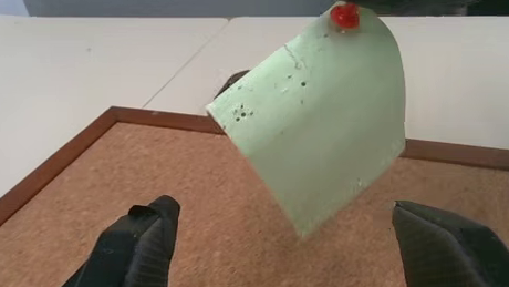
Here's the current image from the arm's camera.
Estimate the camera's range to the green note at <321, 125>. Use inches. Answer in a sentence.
Looking through the camera, the green note at <321, 125> is about 4.7 inches away.
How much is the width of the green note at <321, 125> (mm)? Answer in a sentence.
Measured across, the green note at <321, 125> comes to 52 millimeters.
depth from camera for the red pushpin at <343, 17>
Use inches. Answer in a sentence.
The red pushpin at <343, 17> appears at a camera distance of 4.5 inches.
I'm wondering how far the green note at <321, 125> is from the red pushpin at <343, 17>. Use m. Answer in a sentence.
Measured in 3D, the distance from the red pushpin at <343, 17> to the green note at <321, 125> is 0.029 meters.
